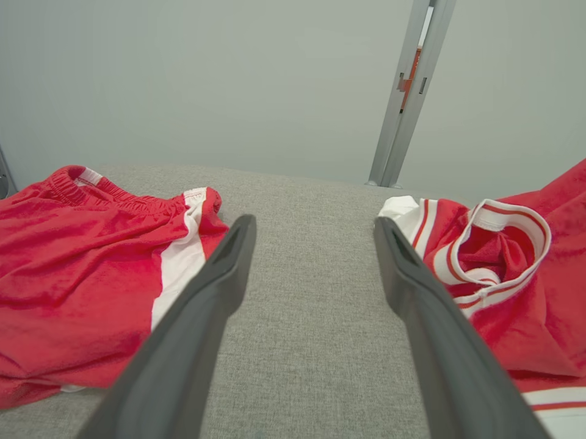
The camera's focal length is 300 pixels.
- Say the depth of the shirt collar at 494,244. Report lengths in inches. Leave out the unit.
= 8.4
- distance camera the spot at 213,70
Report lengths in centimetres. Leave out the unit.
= 62.9
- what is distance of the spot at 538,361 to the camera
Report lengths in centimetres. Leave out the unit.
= 17.9
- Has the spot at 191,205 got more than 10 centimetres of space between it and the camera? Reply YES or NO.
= YES
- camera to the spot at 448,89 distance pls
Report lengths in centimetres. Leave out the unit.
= 62.0
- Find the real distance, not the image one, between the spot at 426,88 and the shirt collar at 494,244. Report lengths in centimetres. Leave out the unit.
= 52.9
